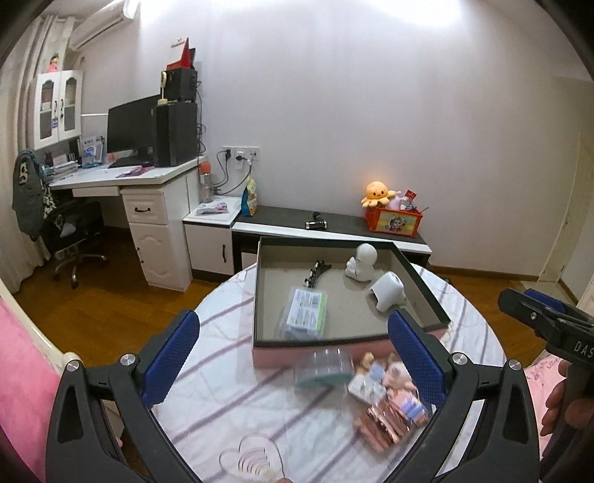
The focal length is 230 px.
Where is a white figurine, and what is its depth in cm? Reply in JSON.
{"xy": [359, 267], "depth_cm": 41.1}
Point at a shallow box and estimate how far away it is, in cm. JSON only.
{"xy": [355, 327], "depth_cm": 32.1}
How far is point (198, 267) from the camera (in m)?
1.372
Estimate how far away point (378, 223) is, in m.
1.296
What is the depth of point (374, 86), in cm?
107.9
